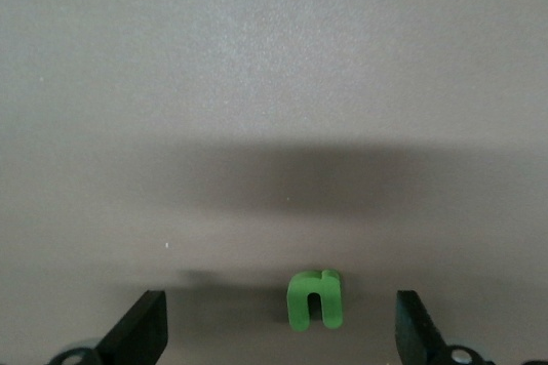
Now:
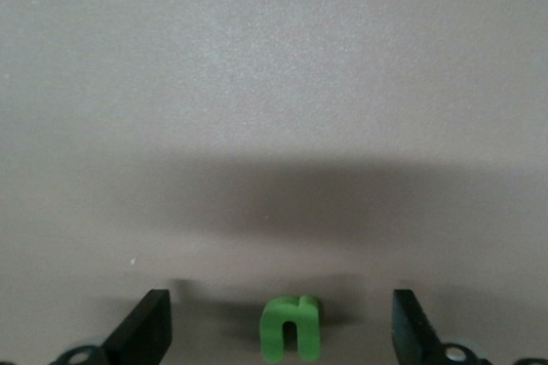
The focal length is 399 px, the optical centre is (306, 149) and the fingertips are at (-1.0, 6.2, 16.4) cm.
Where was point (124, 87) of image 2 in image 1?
[150, 84]
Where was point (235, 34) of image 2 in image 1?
[251, 29]
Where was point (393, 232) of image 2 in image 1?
[406, 207]
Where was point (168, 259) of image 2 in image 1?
[199, 242]
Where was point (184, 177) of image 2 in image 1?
[210, 165]
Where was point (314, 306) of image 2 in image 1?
[336, 278]
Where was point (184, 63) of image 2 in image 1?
[204, 58]
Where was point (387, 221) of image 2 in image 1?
[400, 198]
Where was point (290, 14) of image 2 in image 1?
[302, 8]
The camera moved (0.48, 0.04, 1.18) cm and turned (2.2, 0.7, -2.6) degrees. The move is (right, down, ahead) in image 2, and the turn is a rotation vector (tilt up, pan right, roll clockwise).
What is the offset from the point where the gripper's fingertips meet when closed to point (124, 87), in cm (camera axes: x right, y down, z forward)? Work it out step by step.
Same point in image 1: (150, 84)
Lens distortion: small
With the camera's turn undone = (150, 84) rotated by (-2.2, -0.7, 2.6) degrees = (148, 92)
Disparity in x = 148 − 124 = 24 px
Pixels from centre = 148 − 306 = -158 px
Depth = (focal length × move right − pixels from centre × move ahead) ÷ disparity = (399 × 0.48 − (-158) × 1.18) ÷ 24 = (191.52 − (-186.44)) ÷ 24 = 377.96 ÷ 24 = 15.7 cm
Right of the camera = (x − centre x) × depth ÷ focal length = (124 − 306) × 15.7 ÷ 399 = -7.2 cm
Down from the camera = (y − centre y) × depth ÷ focal length = (87 − 149) × 15.7 ÷ 399 = -2.4 cm
From the fingertips = (right, down, depth) − fingertips = (-7.2, -2.4, 15.7) − (-1.0, 6.2, 16.4) = (-6.2, -8.6, -0.7) cm
Between the fingers? no
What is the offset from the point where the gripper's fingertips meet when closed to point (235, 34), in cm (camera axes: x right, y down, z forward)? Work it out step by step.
Same point in image 1: (251, 29)
Lens distortion: small
With the camera's turn undone = (251, 29) rotated by (-2.2, -0.7, 2.6) degrees = (252, 43)
Disparity in x = 252 − 235 = 17 px
Pixels from centre = 252 − 306 = -54 px
Depth = (focal length × move right − pixels from centre × move ahead) ÷ disparity = (399 × 0.48 − (-54) × 1.18) ÷ 17 = (191.52 − (-63.72)) ÷ 17 = 255.24 ÷ 17 = 15.0 cm
Right of the camera = (x − centre x) × depth ÷ focal length = (235 − 306) × 15.0 ÷ 399 = -2.7 cm
Down from the camera = (y − centre y) × depth ÷ focal length = (34 − 149) × 15.0 ÷ 399 = -4.3 cm
From the fingertips = (right, down, depth) − fingertips = (-2.7, -4.3, 15.0) − (-1.0, 6.2, 16.4) = (-1.7, -10.5, -1.4) cm
Between the fingers? no
